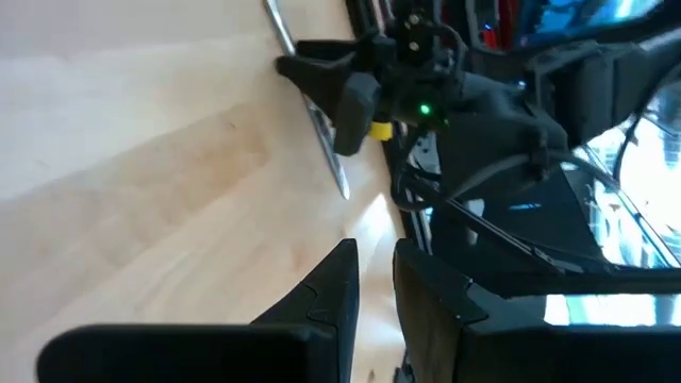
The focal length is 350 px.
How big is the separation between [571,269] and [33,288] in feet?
2.08

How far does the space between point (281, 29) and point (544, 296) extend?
0.56 meters

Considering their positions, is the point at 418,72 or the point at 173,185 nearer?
the point at 173,185

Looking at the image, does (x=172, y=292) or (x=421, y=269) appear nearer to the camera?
(x=421, y=269)

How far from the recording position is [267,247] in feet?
0.85

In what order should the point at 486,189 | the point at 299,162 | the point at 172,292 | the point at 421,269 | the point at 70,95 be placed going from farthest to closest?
the point at 299,162 → the point at 486,189 → the point at 172,292 → the point at 70,95 → the point at 421,269

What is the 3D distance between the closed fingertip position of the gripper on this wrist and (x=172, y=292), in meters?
0.13

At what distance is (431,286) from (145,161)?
164 millimetres

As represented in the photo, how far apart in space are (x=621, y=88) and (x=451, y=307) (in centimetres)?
30.9

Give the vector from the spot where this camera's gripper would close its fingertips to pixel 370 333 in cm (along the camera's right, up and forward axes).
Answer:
(2.3, -15.1, 31.1)

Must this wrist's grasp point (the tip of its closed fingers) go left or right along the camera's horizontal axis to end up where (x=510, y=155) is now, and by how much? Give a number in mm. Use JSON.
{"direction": "right", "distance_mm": 104}

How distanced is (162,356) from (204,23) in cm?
24.0

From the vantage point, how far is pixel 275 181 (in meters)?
0.28

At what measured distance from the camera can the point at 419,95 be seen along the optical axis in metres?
0.27

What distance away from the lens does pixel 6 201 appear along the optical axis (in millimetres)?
126

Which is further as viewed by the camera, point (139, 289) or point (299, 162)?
point (299, 162)

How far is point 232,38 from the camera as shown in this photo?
0.25 meters

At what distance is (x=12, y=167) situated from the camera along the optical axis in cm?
12.8

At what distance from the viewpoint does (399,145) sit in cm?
54.9

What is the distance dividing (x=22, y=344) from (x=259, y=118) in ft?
0.62

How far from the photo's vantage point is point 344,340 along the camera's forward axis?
66mm

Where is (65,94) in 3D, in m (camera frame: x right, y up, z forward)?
(-0.119, 0.043, 0.146)

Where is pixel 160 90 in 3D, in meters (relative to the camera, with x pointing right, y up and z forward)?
(-0.101, 0.057, 0.188)

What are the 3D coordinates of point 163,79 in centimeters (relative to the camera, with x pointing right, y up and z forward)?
(-10.1, 6.5, 19.1)

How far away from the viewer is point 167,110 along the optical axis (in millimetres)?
192

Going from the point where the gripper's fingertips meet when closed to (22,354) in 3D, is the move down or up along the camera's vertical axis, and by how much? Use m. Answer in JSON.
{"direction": "down", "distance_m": 0.040}

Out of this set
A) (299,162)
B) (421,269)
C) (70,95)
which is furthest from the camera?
(299,162)
